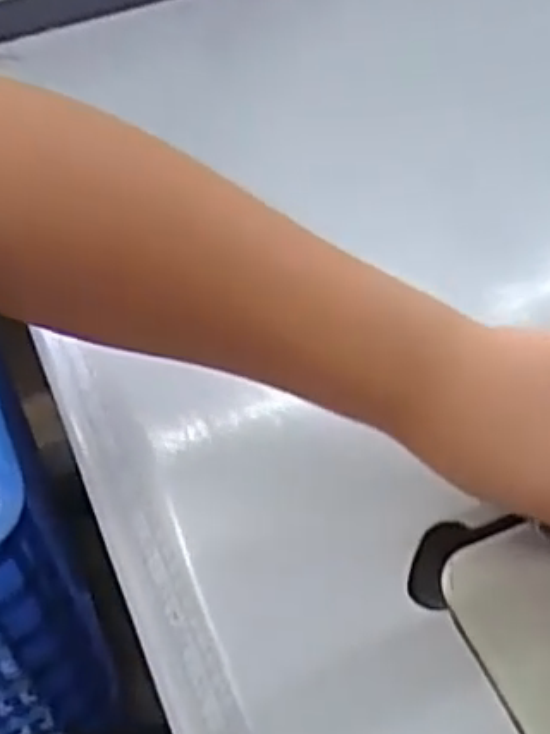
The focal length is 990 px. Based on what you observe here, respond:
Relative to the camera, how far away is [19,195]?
33.4 cm

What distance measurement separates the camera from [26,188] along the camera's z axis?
33.3cm

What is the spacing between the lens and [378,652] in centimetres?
39.9

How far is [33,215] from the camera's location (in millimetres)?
337

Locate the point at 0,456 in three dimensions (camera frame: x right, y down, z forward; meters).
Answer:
(-0.184, 0.061, 0.669)

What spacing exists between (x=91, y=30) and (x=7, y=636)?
1.520 ft

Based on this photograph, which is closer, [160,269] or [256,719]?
[160,269]

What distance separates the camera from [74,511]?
1.11m

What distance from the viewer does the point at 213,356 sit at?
0.38 metres

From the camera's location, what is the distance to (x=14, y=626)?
0.71 metres

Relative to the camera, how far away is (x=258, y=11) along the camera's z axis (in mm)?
772

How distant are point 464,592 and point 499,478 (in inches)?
2.28

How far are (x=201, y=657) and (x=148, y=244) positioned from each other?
177 mm

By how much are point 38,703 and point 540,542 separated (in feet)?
1.69

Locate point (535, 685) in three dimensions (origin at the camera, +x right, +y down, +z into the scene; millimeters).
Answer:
(104, 127, 384)

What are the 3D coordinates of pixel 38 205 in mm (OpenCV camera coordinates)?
(-78, -53, 336)

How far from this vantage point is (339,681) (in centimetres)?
39.1

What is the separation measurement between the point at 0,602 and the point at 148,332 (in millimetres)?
397

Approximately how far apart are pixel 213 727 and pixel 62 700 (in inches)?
17.27
